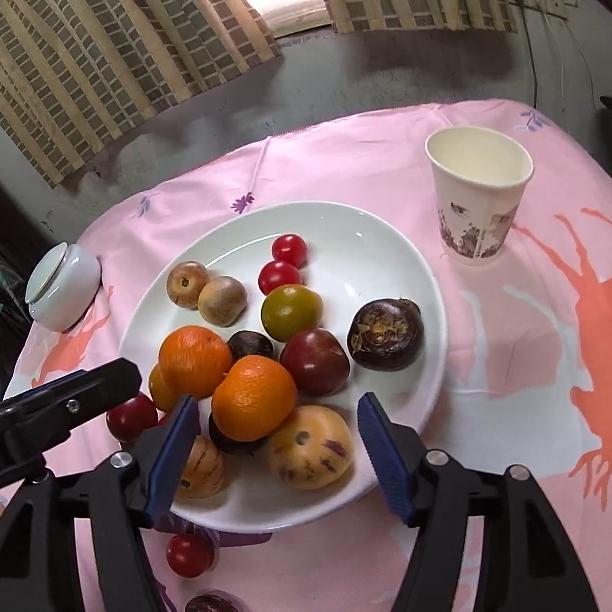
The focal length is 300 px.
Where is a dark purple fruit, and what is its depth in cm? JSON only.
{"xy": [386, 330], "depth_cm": 16.1}
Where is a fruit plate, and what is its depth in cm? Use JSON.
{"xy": [361, 261], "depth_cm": 22.0}
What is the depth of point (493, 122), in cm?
24.1
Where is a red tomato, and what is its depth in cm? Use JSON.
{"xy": [290, 250], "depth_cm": 23.2}
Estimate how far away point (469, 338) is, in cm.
16.6
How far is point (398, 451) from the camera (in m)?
0.080
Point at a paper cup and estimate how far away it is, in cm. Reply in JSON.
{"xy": [482, 170], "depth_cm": 16.1}
